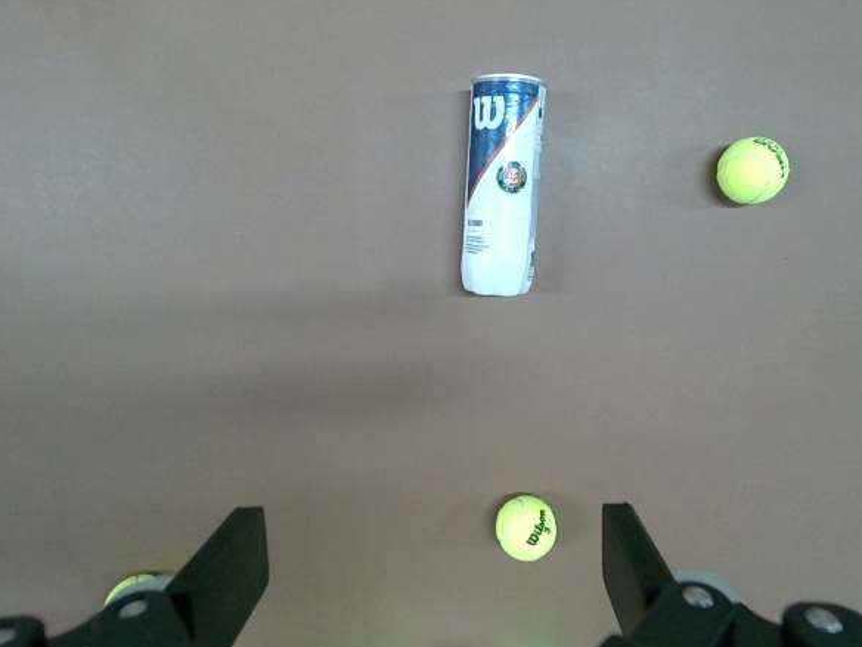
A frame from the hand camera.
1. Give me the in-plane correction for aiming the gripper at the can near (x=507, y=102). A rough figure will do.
2 inches to the right and 8 inches up.
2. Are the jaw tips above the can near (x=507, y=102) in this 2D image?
No.
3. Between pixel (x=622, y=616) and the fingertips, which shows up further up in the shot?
The fingertips are further up in the shot.
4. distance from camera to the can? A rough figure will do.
It's about 21 inches away.
